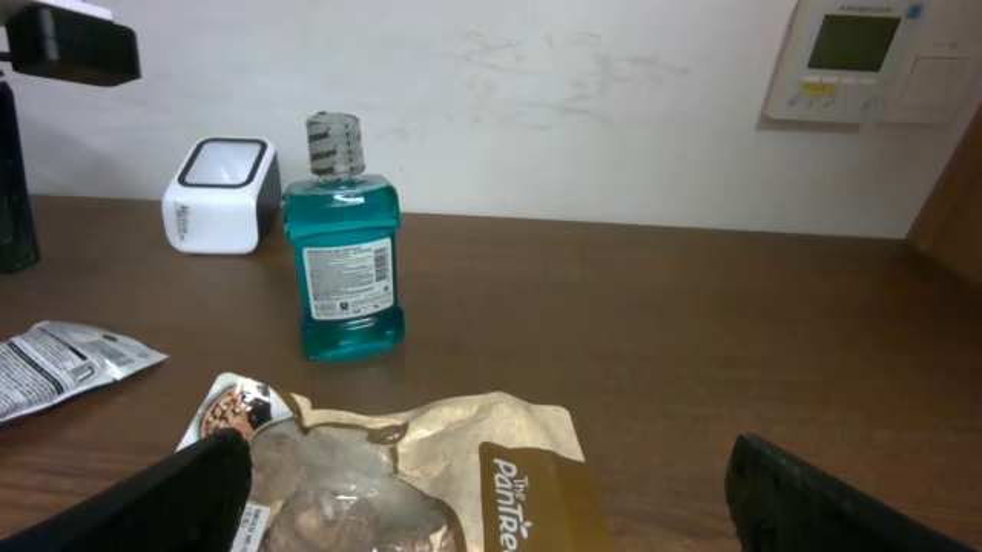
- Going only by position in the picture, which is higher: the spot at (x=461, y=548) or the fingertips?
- The fingertips.
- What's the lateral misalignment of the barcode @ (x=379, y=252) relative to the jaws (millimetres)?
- Left: 75 mm.
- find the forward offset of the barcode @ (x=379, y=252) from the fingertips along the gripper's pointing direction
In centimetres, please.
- 24.7 cm.
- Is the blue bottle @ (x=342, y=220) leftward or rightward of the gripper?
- Left.
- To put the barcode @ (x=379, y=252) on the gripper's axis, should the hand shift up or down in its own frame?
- Down.
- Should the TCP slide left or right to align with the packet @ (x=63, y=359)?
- Left.
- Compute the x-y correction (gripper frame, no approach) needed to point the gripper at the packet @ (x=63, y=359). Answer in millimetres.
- Left: 277 mm / down: 113 mm.
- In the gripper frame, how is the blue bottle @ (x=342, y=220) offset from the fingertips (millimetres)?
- Left: 94 mm / down: 30 mm / forward: 233 mm.
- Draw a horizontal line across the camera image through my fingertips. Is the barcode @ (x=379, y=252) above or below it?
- Above.
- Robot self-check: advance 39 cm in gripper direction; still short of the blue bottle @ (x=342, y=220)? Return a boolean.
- False
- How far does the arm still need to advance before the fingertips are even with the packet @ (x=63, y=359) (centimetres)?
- 19.5 cm.
